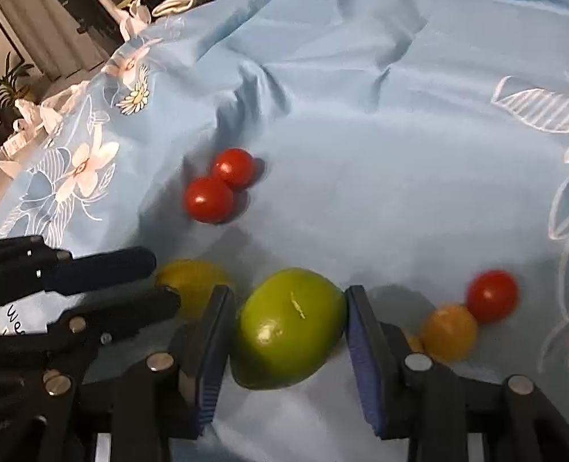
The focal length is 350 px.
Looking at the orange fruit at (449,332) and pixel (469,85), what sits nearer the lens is the orange fruit at (449,332).
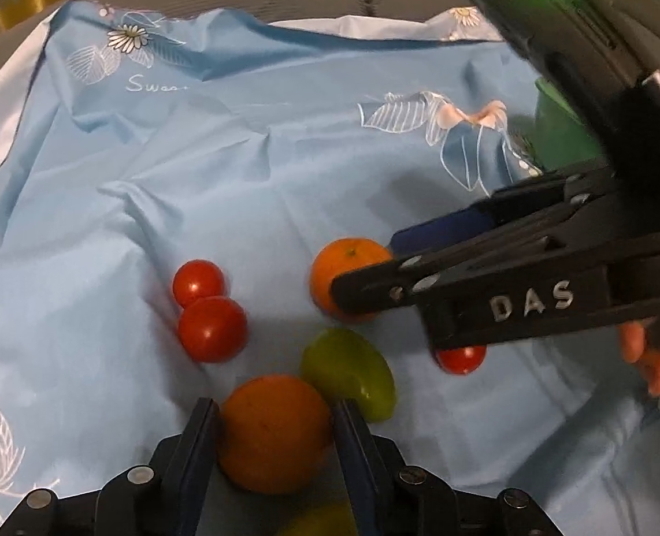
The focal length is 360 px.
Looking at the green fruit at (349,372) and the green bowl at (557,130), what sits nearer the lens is the green fruit.
